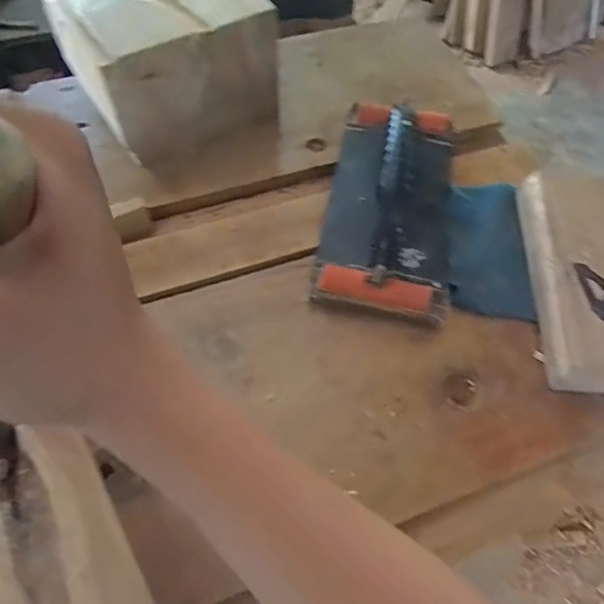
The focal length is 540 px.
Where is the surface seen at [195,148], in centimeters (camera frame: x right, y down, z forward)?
(-9.3, -13.5, 46.9)

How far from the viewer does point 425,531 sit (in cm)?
33.5

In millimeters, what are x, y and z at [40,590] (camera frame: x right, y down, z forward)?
(-131, 145, 279)

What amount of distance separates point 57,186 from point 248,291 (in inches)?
10.66

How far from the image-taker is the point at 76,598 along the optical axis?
0.905 feet

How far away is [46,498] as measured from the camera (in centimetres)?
30.1

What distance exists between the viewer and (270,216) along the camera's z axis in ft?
1.468

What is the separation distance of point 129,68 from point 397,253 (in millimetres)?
241

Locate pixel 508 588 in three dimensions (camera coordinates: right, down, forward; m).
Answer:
(0.418, 0.580, 1.096)

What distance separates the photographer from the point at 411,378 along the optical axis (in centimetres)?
37.6

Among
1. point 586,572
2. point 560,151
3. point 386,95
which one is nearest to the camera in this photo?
point 386,95

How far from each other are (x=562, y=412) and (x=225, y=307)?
0.817ft

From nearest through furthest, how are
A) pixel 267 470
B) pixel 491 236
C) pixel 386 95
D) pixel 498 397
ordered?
1. pixel 267 470
2. pixel 498 397
3. pixel 491 236
4. pixel 386 95

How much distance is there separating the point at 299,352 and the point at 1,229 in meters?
0.266

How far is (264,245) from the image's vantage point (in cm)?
42.9

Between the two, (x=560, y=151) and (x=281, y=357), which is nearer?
(x=281, y=357)

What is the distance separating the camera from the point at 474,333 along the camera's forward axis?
39.0 centimetres

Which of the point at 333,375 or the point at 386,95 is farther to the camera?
the point at 386,95

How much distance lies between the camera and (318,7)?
757 mm

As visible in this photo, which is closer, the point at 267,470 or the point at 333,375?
the point at 267,470

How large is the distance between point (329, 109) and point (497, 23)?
191.4cm

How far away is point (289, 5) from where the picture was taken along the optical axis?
2.370ft

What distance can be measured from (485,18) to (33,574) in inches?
90.58
